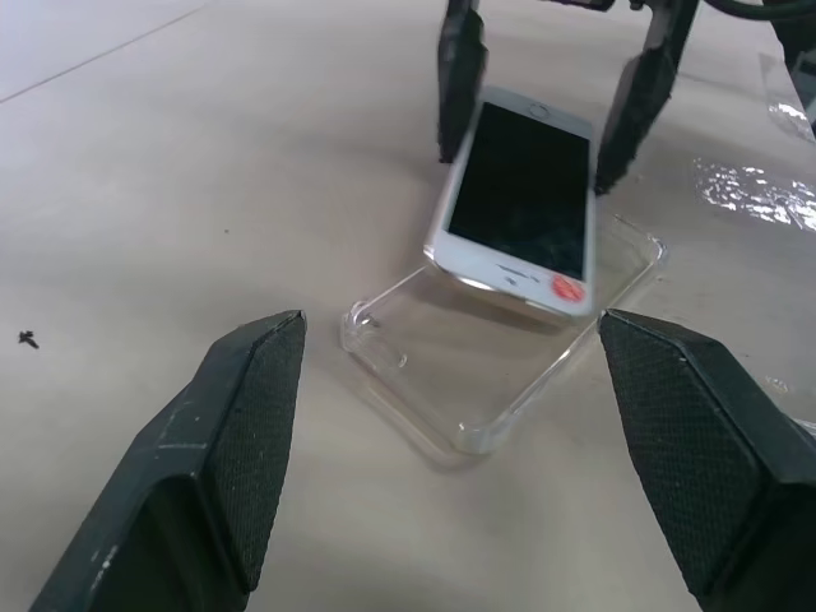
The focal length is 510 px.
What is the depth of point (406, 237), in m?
0.18
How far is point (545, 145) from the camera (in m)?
0.20
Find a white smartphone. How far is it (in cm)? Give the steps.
Location: (514, 219)
Edges: (449, 175), (595, 223)
Size in pixels = sqrt((595 - 449)**2 + (223 - 175)**2) = 154 px
Actual size ~ 5.4 cm
Distance from the camera = focal length * actual size / size in pixels = 510 * 5.4 / 154 = 17.9 cm
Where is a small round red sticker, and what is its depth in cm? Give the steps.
Location: (568, 290)
Edges: (552, 283), (583, 296)
Size in pixels = sqrt((583 - 552)**2 + (296 - 283)**2) = 34 px
Actual size ~ 1.0 cm
Distance from the camera = focal length * actual size / size in pixels = 510 * 1.0 / 34 = 15.0 cm
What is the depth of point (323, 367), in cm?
14.1
